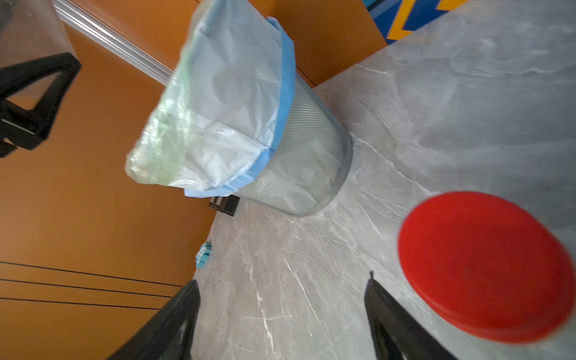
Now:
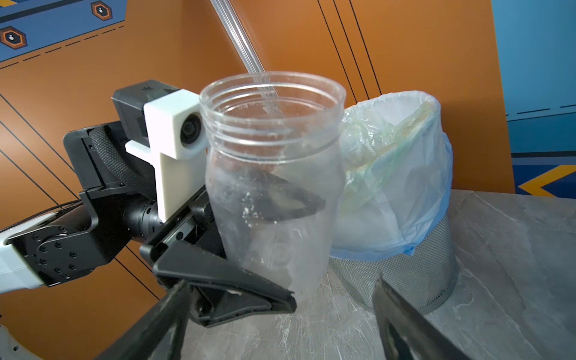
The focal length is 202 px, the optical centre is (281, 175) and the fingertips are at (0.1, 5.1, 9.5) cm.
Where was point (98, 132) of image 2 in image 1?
out of view
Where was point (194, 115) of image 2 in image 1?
out of view
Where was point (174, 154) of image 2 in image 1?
out of view
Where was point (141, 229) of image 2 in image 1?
out of view
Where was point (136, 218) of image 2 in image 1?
out of view
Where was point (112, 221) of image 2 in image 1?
out of view
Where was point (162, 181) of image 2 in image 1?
out of view
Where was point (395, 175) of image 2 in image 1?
[198, 90]
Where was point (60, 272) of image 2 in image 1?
out of view
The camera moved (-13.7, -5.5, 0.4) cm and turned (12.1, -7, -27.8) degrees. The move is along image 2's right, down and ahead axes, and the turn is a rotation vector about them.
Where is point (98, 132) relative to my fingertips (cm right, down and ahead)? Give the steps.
In image 1: out of view, so can't triangulate
Depth by eye ≈ 15.8 cm
Right of the camera ≈ -14.4 cm
Down from the camera ≈ -3.2 cm
Offset = (right, down, depth) - fingertips = (-14.4, -3.2, 15.8) - (0.1, 5.1, 9.5) = (-14.5, -8.3, 6.3) cm
Between the fingers? no
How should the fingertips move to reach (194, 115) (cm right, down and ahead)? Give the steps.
In image 1: out of view, so can't triangulate
Depth by eye ≈ 11.8 cm
Right of the camera ≈ -5.1 cm
Down from the camera ≈ -3.3 cm
Offset = (right, down, depth) - fingertips = (-5.1, -3.3, 11.8) - (0.1, 5.1, 9.5) = (-5.2, -8.4, 2.3) cm
Between the fingers? no
